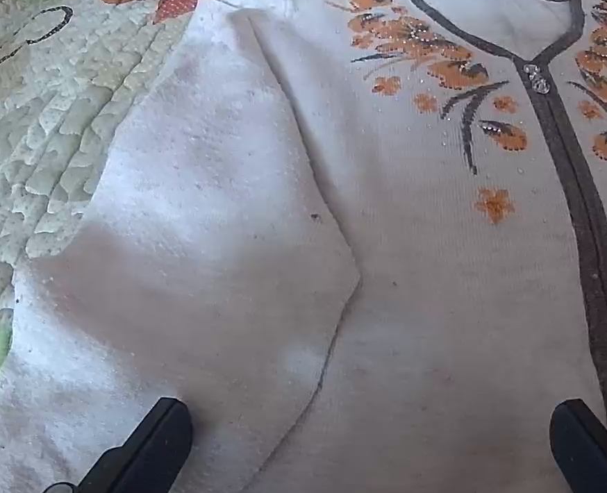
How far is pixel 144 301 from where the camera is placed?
15.3cm

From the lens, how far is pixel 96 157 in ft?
0.74

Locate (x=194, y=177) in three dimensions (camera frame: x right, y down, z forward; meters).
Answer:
(-0.047, -0.030, 0.177)

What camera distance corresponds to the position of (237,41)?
0.746 feet

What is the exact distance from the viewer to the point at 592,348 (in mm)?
119

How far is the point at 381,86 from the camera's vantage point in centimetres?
21.7

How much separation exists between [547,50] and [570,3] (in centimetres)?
11.0

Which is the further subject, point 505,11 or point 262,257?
point 505,11

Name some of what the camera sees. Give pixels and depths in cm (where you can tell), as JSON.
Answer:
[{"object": "quilted bedspread", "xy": [3, 137]}, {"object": "pale cardigan", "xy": [433, 298], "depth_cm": 14.1}]

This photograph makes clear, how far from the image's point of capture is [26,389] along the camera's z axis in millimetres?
131

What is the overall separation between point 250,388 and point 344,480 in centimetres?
4.2

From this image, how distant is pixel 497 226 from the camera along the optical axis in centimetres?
15.6

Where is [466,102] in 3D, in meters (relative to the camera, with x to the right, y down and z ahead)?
(0.083, -0.077, 0.204)

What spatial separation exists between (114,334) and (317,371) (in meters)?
0.07

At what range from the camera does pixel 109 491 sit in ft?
0.23

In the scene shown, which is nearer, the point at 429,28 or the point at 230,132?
the point at 230,132

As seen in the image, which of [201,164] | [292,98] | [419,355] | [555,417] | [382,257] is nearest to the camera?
[555,417]

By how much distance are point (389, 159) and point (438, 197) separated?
0.03 meters
